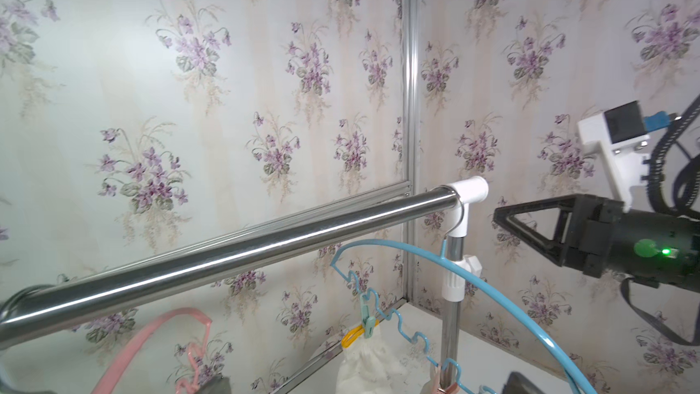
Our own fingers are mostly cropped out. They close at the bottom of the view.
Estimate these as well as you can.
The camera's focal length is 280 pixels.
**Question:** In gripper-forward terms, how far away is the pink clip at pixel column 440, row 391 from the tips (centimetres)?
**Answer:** 18.1 centimetres

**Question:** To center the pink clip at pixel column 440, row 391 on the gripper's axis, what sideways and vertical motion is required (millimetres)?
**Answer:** 99 millimetres right and 265 millimetres down

